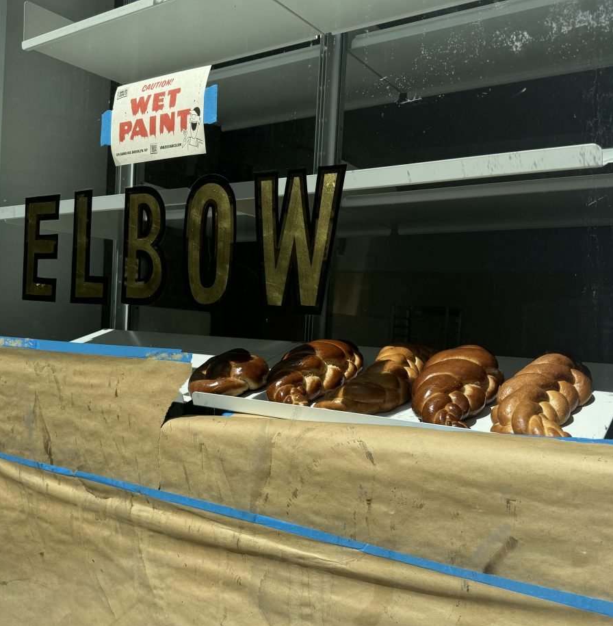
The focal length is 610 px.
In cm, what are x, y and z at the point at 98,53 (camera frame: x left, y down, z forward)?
(40, -50, 120)

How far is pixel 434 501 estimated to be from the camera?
595mm

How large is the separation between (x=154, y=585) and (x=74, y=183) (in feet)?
2.57

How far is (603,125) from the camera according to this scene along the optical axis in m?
0.75

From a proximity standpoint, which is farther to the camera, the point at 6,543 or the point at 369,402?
the point at 6,543

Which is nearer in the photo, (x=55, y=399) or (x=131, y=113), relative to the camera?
(x=55, y=399)

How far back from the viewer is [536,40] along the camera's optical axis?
799 mm

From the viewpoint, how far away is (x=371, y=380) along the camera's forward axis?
2.88 feet

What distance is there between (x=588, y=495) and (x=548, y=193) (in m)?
0.42

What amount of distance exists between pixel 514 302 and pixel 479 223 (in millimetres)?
126

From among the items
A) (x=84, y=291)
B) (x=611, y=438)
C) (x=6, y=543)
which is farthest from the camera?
(x=84, y=291)

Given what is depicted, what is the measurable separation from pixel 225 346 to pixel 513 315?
1.64ft

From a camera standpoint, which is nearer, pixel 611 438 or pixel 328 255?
pixel 611 438

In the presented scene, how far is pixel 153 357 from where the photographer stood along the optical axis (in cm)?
87

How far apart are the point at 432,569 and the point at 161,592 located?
0.40 m

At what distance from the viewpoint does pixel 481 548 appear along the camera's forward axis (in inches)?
22.4

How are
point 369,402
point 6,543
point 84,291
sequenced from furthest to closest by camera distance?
point 84,291
point 6,543
point 369,402

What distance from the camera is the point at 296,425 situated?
71 cm

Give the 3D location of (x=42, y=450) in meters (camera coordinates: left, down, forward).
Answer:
(0.41, 0.21, 0.95)

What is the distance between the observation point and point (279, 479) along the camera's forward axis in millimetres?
699

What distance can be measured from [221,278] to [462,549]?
24.8 inches

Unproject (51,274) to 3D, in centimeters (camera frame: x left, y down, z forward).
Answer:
(51, -8, 125)

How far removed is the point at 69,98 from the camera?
1.26 metres
